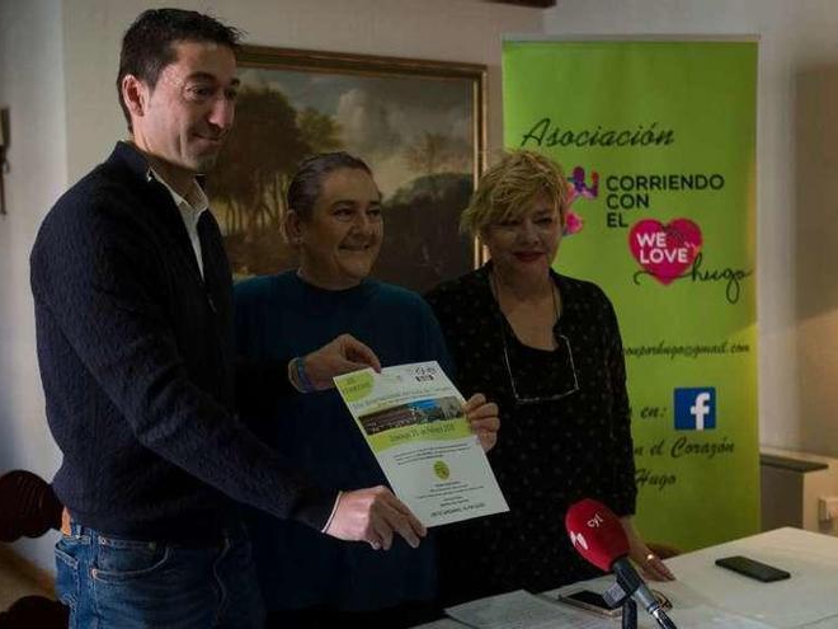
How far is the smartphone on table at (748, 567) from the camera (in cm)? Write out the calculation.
Edges: (721, 557), (785, 580)
Actual size ≈ 12.1 cm
Size in pixels = √((785 − 721)² + (580 − 557)²) = 68 px
Focal length ≈ 1080 px
Depth = focal length × actual size ÷ size in pixels = 1080 × 12.1 ÷ 68 = 192.2 cm
